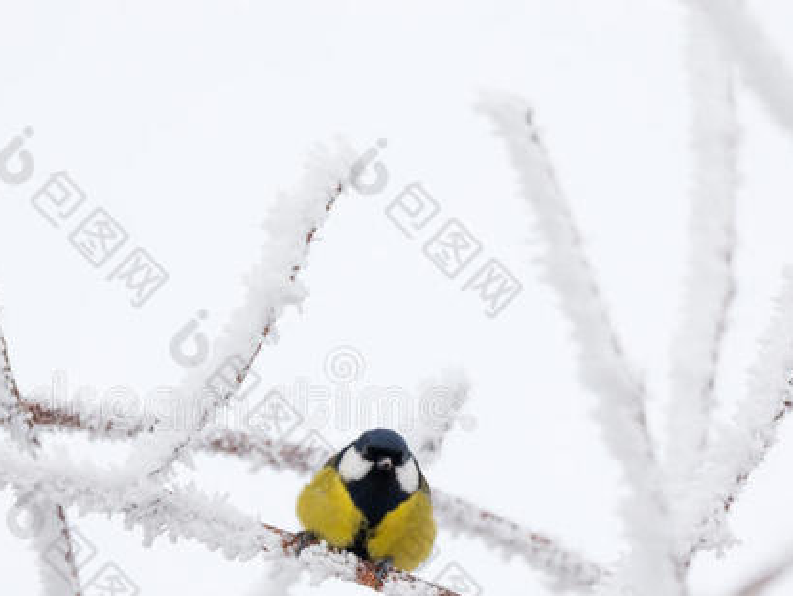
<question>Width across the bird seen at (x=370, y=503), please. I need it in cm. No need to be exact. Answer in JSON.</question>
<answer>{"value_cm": 6}</answer>
